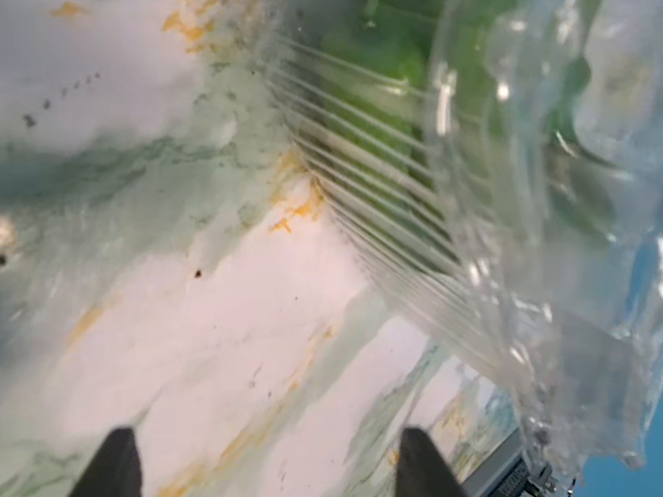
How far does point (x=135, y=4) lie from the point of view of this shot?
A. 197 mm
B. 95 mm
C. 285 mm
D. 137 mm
B
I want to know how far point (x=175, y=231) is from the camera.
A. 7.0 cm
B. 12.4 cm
B
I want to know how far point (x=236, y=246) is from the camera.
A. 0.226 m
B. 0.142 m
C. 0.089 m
B
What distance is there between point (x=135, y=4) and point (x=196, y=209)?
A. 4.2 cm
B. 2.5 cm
A
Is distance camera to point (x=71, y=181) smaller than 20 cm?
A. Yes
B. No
A
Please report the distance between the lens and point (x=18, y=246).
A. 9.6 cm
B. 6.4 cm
A
